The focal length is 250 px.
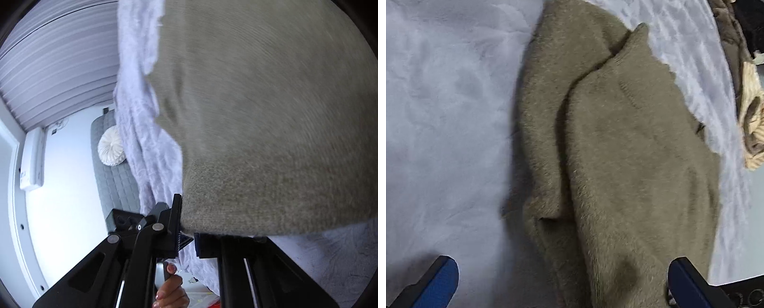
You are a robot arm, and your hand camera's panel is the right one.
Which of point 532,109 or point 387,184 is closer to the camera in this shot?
point 387,184

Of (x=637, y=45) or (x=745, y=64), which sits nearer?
(x=637, y=45)

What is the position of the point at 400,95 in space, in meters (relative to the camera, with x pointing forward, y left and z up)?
(0.106, 0.088, 0.033)

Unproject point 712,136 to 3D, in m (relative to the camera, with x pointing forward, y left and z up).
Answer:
(0.464, -0.277, 0.043)

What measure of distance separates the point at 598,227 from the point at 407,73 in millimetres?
136

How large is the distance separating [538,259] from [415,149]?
10.6 cm

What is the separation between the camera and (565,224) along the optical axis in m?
0.146

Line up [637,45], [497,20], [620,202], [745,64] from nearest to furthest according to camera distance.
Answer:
1. [497,20]
2. [620,202]
3. [637,45]
4. [745,64]

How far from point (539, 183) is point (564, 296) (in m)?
0.067

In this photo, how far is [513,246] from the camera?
14.7cm

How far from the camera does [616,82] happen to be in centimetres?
21.5

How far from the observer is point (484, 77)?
0.471 feet

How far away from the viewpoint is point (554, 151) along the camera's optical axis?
0.158 m

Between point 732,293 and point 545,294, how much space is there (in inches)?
5.78

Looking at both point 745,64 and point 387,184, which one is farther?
point 745,64

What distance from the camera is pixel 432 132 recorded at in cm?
11.9

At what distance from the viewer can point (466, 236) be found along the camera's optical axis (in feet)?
0.414

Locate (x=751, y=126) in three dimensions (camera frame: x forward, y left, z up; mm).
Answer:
(672, -563, 103)

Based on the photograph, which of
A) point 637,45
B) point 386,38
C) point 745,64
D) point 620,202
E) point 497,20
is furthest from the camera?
point 745,64

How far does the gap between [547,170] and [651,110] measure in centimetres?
16.0

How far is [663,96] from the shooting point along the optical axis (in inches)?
11.27

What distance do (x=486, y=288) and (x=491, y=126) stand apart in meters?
0.097

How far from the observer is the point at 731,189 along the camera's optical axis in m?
0.565
